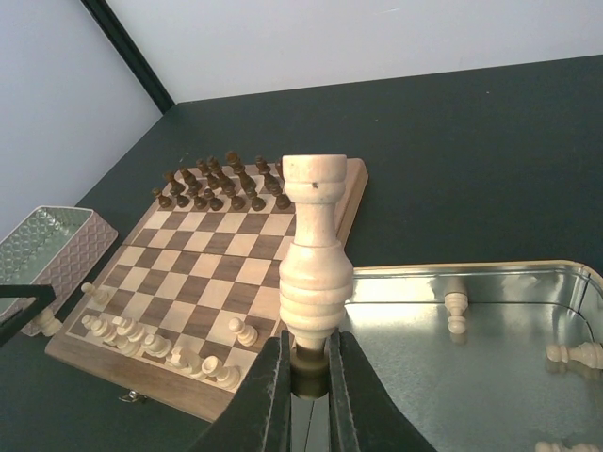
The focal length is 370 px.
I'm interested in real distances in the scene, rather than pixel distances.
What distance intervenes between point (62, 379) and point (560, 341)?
17.90 inches

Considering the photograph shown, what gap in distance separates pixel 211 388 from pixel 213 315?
66mm

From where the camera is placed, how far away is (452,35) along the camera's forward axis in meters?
0.490

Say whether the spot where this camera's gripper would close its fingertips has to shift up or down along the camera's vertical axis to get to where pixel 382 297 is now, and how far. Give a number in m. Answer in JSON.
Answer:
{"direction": "down", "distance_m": 0.022}

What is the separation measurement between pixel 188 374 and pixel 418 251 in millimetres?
222

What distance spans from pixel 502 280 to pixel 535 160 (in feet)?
0.548

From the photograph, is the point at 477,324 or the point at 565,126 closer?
the point at 477,324

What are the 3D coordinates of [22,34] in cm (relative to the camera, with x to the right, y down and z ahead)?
(-47.6, -33.3, 63.0)

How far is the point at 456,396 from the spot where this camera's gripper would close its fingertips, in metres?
0.193

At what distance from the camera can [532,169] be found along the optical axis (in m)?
0.337

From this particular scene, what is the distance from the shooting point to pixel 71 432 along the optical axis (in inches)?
13.33

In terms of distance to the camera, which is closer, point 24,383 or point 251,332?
point 251,332

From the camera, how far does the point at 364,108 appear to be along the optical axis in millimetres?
515

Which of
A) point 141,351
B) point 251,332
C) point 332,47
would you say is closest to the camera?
point 251,332

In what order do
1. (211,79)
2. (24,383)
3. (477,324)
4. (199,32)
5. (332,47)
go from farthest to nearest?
(211,79), (199,32), (332,47), (24,383), (477,324)

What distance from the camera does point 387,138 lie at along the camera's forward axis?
17.71 inches

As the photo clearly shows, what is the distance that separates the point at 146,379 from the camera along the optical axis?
0.315m

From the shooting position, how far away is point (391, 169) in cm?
40.9

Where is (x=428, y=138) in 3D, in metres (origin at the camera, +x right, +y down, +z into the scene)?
(0.150, -0.101, 0.422)

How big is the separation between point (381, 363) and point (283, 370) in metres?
0.222

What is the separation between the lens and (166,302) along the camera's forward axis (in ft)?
1.208

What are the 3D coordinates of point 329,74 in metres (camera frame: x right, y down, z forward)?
(0.054, -0.258, 0.623)

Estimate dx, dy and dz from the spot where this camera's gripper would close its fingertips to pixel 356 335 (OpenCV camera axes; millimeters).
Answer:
(44, 53, 198)

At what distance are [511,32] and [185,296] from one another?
0.501 meters

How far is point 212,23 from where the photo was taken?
25.32 inches

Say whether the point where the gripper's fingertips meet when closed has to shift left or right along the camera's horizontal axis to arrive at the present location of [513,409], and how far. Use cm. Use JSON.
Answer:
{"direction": "right", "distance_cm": 13.0}

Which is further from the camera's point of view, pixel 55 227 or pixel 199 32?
pixel 199 32
